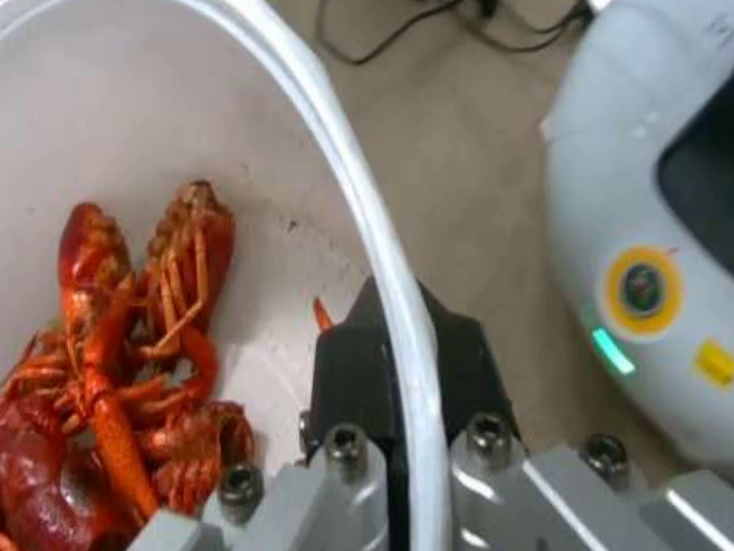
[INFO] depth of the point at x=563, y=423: 0.88m
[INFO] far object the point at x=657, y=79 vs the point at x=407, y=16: the point at x=407, y=16
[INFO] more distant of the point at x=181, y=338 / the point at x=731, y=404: the point at x=731, y=404
